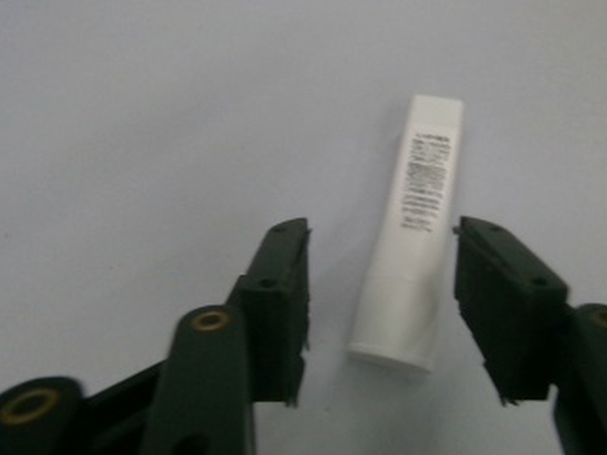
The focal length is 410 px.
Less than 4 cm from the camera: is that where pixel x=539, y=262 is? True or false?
false

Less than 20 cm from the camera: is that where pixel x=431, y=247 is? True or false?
true

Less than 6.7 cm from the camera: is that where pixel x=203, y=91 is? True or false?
false

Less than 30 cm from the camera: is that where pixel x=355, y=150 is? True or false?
true

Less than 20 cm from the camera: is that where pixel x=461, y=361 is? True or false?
true

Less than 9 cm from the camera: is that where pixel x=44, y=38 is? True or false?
false

